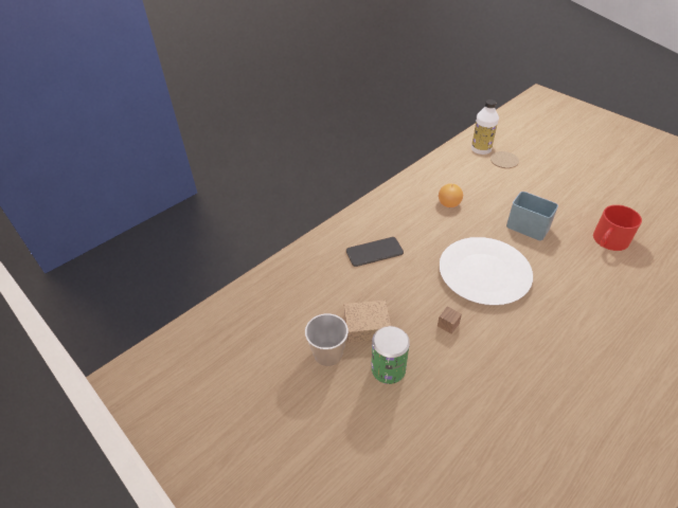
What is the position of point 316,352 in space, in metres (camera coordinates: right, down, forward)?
(-0.047, 0.206, 1.051)

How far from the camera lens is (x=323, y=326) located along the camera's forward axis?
3.607 feet

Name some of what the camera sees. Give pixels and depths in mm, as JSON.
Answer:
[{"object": "cup", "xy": [326, 337], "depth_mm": 1120}, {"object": "block", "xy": [449, 320], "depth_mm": 1122}, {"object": "can", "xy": [390, 355], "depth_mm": 979}, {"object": "plate", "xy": [485, 271], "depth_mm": 1265}]

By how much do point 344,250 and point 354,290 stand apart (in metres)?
0.140

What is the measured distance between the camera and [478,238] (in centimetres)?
132.9

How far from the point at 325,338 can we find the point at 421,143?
1.982 m

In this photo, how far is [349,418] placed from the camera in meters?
1.006

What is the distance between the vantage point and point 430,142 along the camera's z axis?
2865mm

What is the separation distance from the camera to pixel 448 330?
1139mm

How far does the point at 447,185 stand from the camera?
1414 millimetres

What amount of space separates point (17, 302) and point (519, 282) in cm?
103.1

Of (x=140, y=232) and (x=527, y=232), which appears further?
(x=140, y=232)

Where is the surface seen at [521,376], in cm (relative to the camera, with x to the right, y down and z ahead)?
(38.4, 25.7, 106.3)

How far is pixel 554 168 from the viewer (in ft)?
5.112

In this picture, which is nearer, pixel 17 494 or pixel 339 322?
pixel 339 322

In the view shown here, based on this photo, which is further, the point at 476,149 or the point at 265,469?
the point at 476,149

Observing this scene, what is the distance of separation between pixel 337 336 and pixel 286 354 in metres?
0.120

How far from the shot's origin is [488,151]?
5.313 feet
